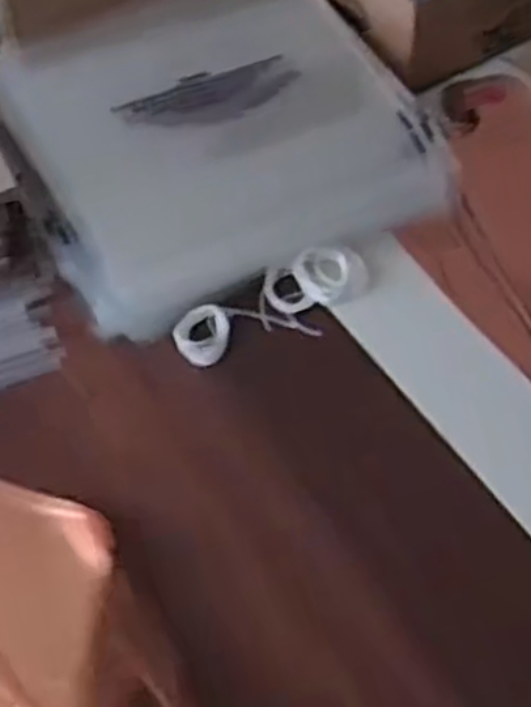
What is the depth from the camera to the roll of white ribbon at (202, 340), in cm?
53.2
